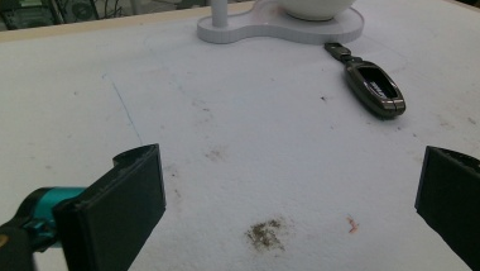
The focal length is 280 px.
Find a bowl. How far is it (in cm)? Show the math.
Position in the image: (312, 5)
Edge pixels: (281, 5), (350, 5)
Apparent size = 350 − 281 = 69 px
Physical size ≈ 9.3 cm
Distance from the camera = focal length × physical size / apparent size = 280 × 9.3 / 69 = 37.7 cm
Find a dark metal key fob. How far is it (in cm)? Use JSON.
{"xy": [373, 86], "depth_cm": 26.9}
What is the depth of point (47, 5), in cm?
111.5
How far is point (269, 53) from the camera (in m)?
0.33
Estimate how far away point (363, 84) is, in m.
0.27
